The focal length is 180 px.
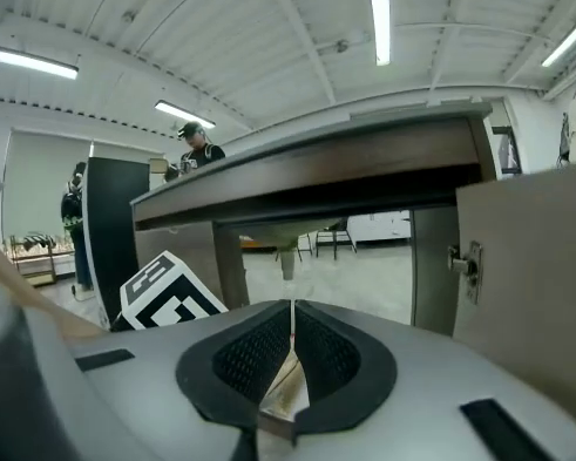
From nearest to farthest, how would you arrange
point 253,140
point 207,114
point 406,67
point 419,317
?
point 419,317 < point 406,67 < point 207,114 < point 253,140

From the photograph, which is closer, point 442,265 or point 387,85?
point 442,265

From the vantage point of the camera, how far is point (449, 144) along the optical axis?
4.88 inches

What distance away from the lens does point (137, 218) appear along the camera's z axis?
1.328 ft

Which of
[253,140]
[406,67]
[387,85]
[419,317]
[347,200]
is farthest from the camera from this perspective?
[253,140]

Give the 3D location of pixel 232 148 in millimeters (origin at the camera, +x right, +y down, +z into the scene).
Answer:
(-1388, -2008, 4021)

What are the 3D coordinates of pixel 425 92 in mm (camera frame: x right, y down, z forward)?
(2591, -2567, 2206)

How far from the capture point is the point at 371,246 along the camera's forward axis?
276.0 centimetres

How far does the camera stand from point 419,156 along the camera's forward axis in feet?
0.457

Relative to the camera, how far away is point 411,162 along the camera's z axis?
14.4 cm

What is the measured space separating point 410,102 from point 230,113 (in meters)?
3.468

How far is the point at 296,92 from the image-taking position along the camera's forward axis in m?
2.633

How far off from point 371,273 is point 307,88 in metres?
3.111

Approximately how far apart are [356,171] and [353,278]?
5.447 feet

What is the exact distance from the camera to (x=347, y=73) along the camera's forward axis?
2.149 meters

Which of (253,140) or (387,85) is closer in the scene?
(387,85)

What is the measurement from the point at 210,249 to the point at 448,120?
0.366 m

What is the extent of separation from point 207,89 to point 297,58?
5.065 feet

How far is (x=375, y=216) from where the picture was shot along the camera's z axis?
8.153 ft

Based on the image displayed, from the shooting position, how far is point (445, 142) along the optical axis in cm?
12.5

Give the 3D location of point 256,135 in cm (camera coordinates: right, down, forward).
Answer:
(-75.1, -216.9, 370.6)

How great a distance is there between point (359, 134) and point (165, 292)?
22.9cm

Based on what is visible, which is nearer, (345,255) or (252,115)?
(345,255)
